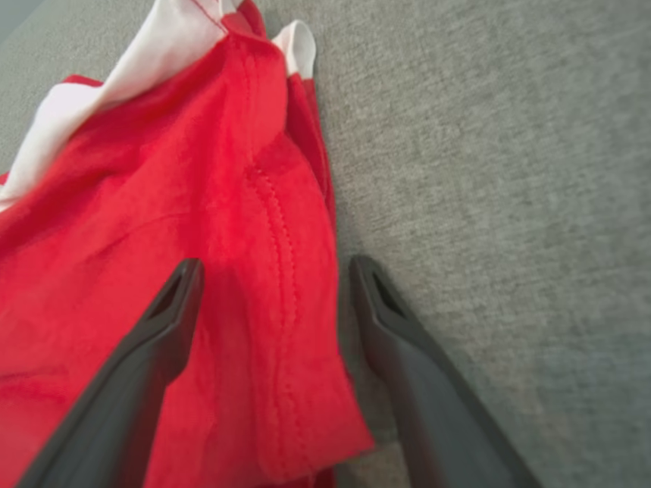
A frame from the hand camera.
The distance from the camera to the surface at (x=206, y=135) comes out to 11.3 cm.
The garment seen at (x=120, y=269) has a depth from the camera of 11.3 cm.
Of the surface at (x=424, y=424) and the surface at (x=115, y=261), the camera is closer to the surface at (x=424, y=424).
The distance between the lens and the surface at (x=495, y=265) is 8.6 cm.
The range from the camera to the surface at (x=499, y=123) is 9.0 cm.
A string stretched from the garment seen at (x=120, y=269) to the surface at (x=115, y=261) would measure 0.3 cm.
